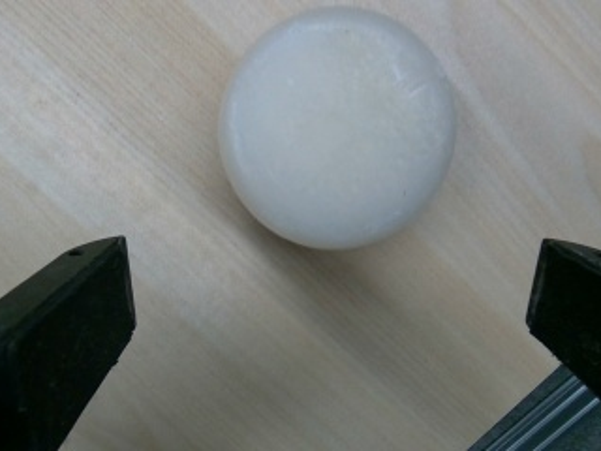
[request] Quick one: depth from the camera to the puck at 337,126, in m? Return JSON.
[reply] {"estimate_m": 0.105}
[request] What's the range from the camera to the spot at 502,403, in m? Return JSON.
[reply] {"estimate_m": 0.160}
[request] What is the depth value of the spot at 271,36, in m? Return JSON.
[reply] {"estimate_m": 0.104}
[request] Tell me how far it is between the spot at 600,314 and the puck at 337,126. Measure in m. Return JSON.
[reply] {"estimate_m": 0.068}
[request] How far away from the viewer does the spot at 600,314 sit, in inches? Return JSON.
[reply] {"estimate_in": 2.9}
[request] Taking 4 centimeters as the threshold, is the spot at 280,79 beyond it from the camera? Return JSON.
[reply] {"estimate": true}
